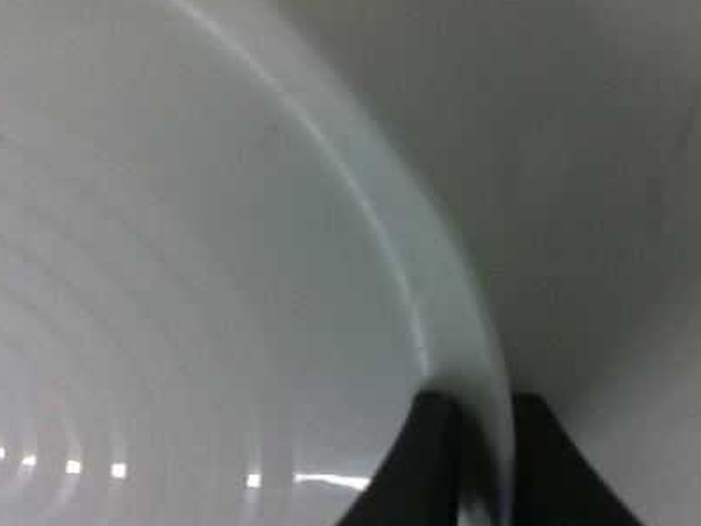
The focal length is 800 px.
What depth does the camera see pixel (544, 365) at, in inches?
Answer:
Approx. 5.0 inches.
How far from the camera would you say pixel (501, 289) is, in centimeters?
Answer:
Approx. 12.5 centimeters.
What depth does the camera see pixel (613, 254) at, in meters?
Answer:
Approx. 0.119 meters.
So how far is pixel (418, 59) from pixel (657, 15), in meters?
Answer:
Approx. 0.033 meters.
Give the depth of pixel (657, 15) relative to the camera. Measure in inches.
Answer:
Approx. 4.1 inches.
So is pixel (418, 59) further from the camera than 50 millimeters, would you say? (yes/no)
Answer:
Yes.
